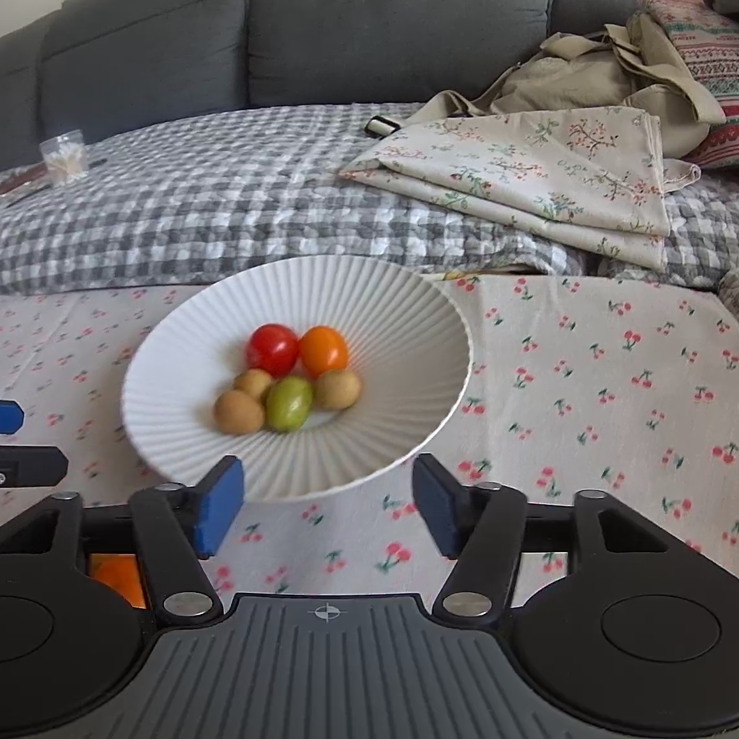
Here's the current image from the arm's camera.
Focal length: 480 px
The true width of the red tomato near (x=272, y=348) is 3.2 centimeters.
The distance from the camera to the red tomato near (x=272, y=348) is 29.8 centimeters.
